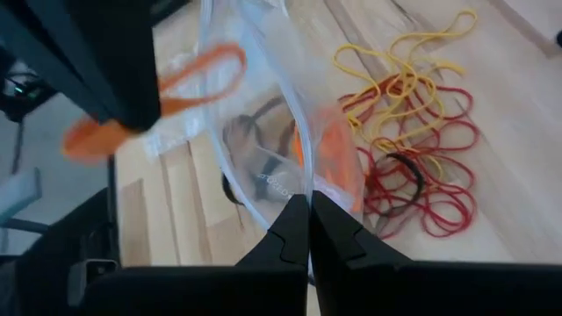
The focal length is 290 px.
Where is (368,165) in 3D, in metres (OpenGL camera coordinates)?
(0.090, -0.007, -0.288)

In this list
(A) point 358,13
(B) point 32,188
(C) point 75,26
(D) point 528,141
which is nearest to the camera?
(C) point 75,26

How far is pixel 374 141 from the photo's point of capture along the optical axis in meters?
0.295

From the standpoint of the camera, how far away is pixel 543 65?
25.8 cm

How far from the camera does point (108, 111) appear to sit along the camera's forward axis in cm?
7.6

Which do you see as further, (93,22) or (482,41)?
(482,41)

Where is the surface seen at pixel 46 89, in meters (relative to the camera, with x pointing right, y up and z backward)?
(-0.495, 0.146, -0.598)

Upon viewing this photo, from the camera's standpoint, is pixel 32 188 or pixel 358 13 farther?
pixel 32 188

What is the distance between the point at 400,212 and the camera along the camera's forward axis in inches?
10.35

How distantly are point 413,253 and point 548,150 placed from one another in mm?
141

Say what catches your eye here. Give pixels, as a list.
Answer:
- clear plastic bag (264,124)

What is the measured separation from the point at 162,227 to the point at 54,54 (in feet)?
1.086

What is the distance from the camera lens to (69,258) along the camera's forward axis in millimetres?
350

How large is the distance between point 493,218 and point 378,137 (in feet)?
0.395

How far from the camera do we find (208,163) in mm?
373

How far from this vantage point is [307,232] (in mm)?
72

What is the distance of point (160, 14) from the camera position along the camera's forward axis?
52.2 centimetres

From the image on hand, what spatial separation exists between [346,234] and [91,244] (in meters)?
0.404
